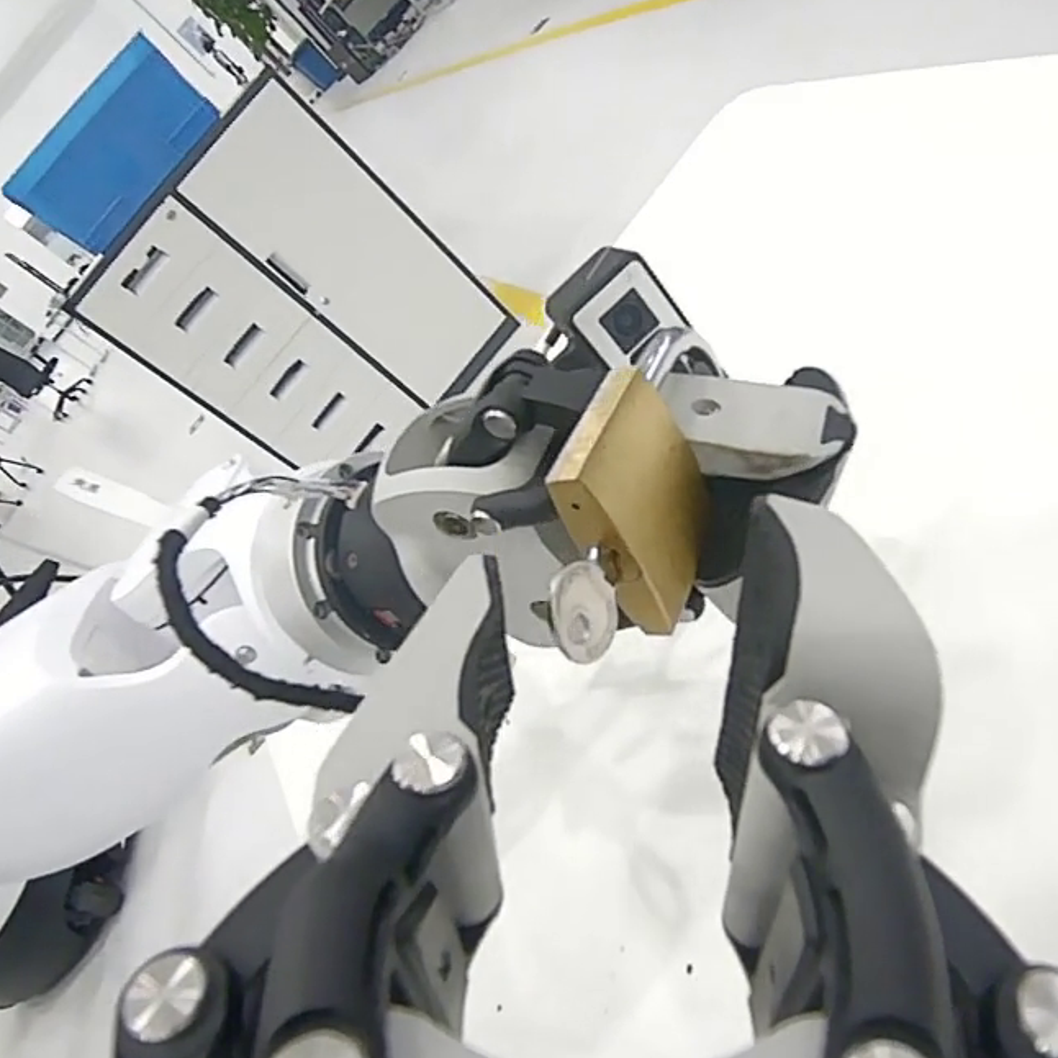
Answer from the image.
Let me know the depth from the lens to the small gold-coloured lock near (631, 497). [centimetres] It's about 15.3 centimetres away.
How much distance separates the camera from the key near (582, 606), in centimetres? About 14.7 centimetres from the camera.
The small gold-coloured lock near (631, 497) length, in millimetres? 44 millimetres end to end.
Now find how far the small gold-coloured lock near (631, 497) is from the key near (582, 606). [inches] 0.9 inches or so.
